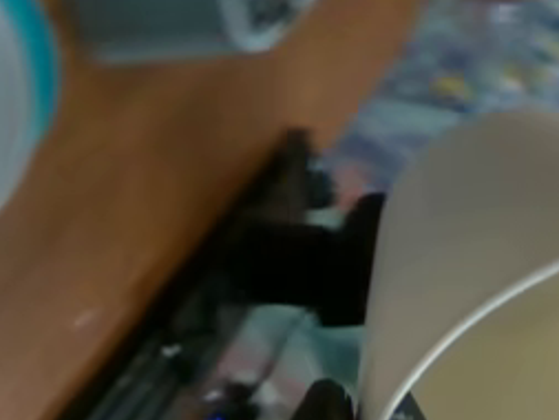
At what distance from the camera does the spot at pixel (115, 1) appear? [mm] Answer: Approximately 389 mm.
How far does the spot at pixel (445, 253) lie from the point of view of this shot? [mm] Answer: Approximately 86 mm.
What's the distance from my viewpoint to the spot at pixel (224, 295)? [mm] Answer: Approximately 527 mm.
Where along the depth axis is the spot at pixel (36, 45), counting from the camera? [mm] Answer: Approximately 370 mm.
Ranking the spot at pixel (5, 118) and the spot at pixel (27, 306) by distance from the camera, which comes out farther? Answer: The spot at pixel (27, 306).
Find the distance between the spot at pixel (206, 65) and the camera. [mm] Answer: Approximately 524 mm.
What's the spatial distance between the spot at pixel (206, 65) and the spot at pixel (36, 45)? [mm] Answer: Approximately 171 mm.
